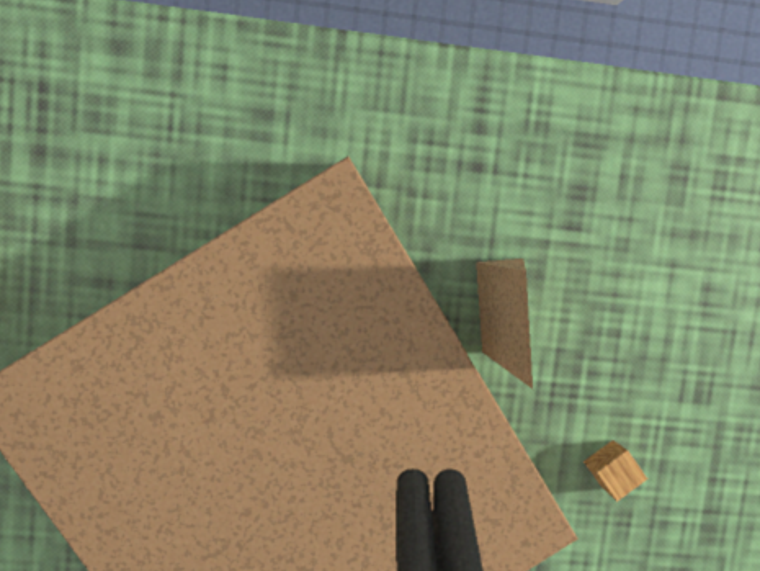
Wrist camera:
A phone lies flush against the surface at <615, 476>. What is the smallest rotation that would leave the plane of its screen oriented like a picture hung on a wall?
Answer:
about 89 degrees
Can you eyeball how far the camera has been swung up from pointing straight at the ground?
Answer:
about 6 degrees
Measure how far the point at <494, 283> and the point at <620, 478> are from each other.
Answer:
about 4.9 in
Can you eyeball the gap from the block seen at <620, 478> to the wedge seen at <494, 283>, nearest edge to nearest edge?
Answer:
about 2.7 in
